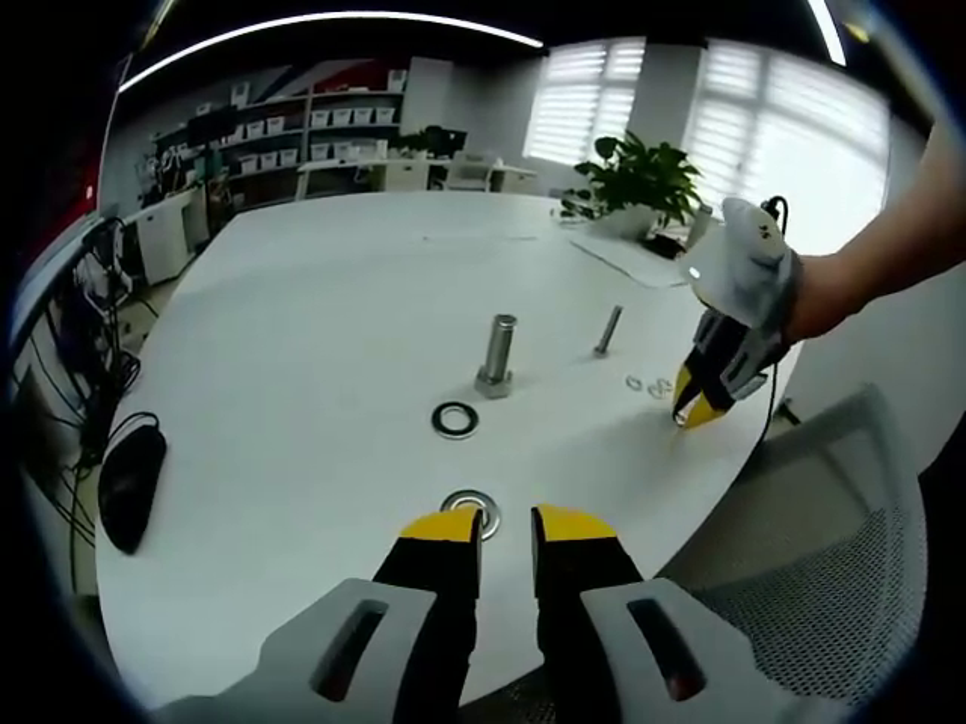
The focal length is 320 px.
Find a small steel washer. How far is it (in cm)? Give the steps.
Pixel: (455, 433)
Edge pixels: (431, 414), (477, 426)
Apparent size = √((477 - 431)² + (426 - 414)²) = 48 px
Real size ≈ 3.6 cm
Depth = focal length × real size / apparent size = 320 × 3.6 / 48 = 24.0 cm
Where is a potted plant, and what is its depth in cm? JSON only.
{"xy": [639, 189], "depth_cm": 80.6}
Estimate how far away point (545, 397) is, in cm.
27.9
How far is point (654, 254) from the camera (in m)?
0.831
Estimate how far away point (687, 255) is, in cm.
18.0
